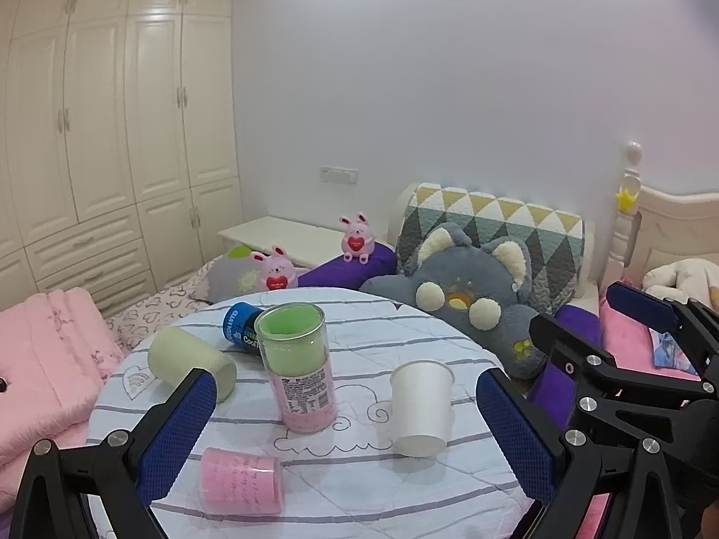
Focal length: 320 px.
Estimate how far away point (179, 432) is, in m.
0.079
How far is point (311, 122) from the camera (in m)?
1.499
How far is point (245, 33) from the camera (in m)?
1.513
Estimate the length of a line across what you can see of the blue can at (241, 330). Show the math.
Real size ≈ 7.0 cm
Edges: (240, 350), (244, 301)
Size in the image = √((244 − 240)² + (350 − 301)²) = 49 px
